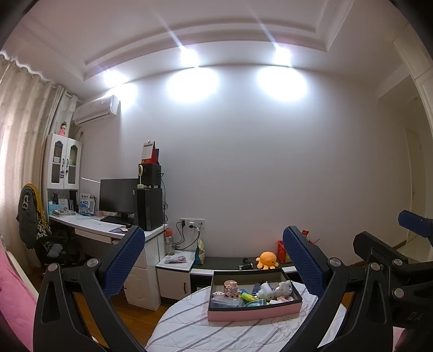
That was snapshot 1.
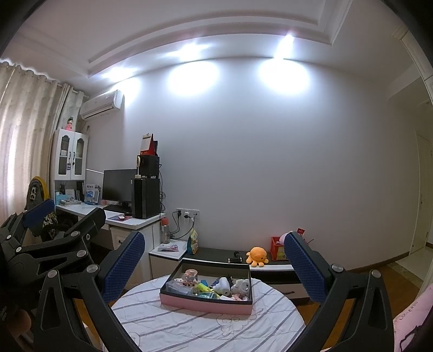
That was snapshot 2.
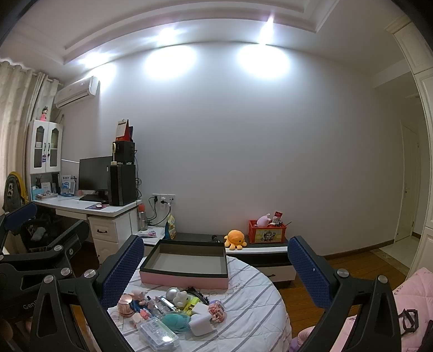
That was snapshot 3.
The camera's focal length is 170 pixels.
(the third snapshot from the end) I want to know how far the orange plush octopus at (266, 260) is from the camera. About 1.22m
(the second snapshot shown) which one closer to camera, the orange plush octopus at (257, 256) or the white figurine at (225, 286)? The white figurine
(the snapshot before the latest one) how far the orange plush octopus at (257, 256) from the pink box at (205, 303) About 0.98m
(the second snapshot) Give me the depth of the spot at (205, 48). About 1.42m
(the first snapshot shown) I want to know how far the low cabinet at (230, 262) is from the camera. About 1.39m
